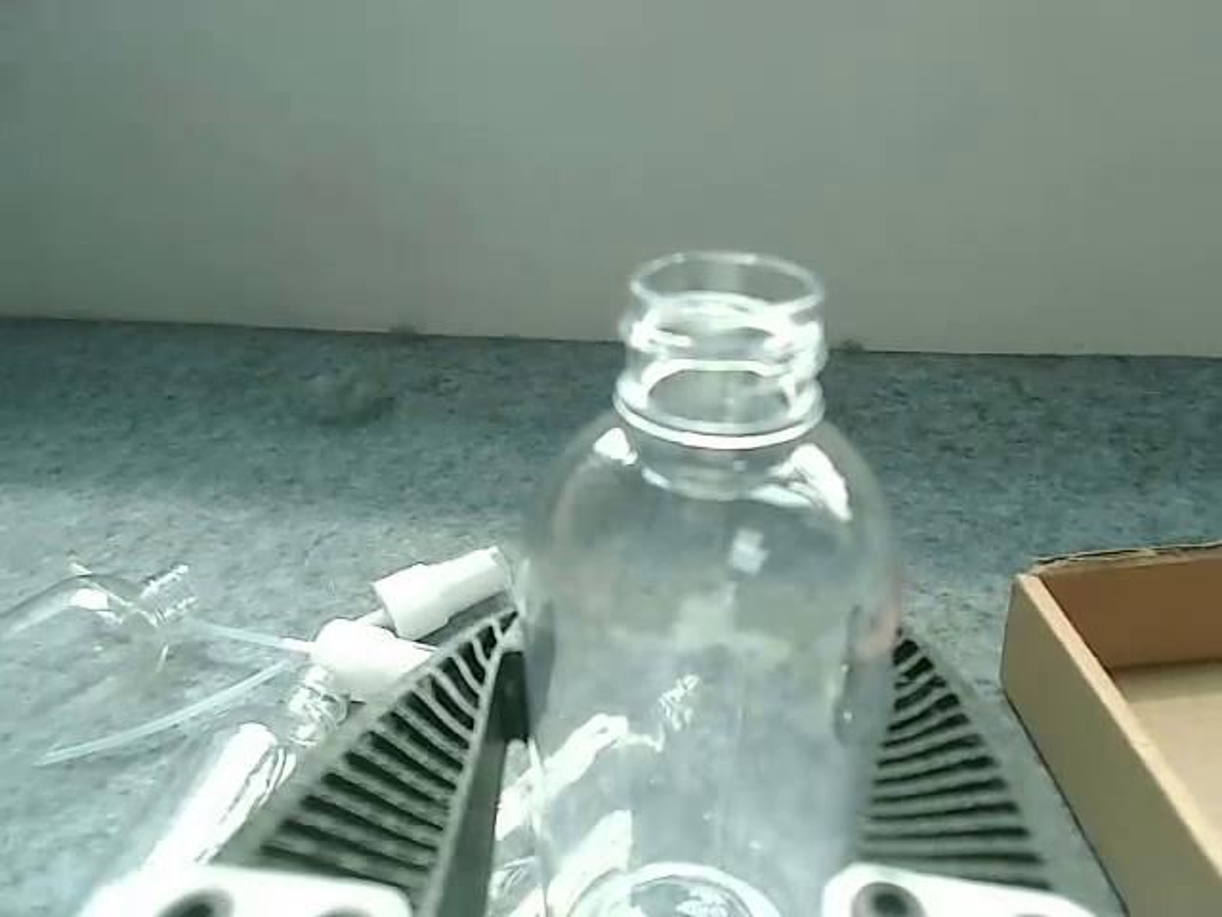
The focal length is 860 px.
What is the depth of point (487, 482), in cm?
36.1
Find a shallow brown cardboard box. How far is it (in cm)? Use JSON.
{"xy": [1114, 635], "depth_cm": 24.3}
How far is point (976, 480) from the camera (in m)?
0.336
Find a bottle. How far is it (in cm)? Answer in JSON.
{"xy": [711, 572], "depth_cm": 9.2}
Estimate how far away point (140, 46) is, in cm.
43.5
